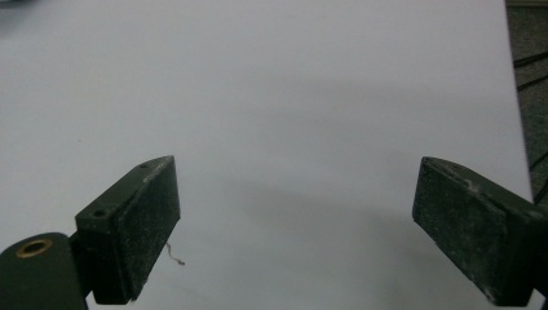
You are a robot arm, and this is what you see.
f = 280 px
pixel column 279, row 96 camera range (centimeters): 15.0
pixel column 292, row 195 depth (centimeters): 12.4
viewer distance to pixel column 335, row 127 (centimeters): 13.6
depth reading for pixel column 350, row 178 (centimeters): 12.3
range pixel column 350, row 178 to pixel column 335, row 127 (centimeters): 2.7
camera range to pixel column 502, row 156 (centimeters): 11.6
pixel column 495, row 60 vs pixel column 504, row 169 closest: pixel column 504, row 169
